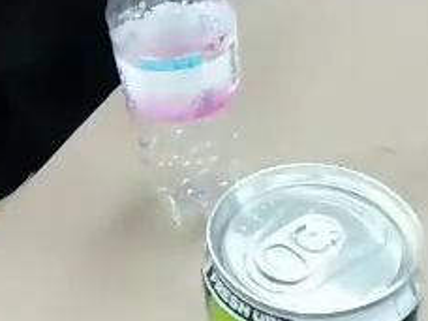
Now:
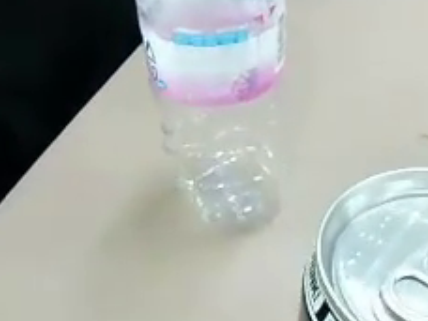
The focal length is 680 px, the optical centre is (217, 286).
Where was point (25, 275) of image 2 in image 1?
[22, 270]
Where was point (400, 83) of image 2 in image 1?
[365, 101]
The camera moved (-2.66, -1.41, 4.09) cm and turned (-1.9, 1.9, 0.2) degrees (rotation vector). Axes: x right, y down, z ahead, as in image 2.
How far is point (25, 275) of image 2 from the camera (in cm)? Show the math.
Same point in image 1: (22, 270)
Lens distortion: too large to triangulate
Depth by eye: about 30.3 cm
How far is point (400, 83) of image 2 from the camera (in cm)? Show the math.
Same point in image 1: (365, 101)
Lens distortion: too large to triangulate
Depth by eye: about 37.2 cm
